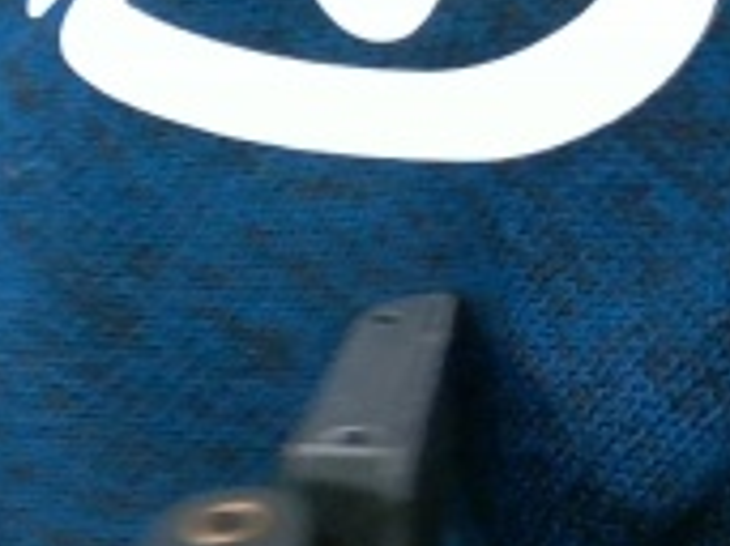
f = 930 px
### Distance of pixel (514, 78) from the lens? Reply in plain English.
Pixel (514, 78) sits about 4.4 inches away.

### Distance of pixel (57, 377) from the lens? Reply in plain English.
Pixel (57, 377) sits about 5.2 inches away.

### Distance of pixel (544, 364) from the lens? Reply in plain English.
Pixel (544, 364) sits about 3.5 inches away.

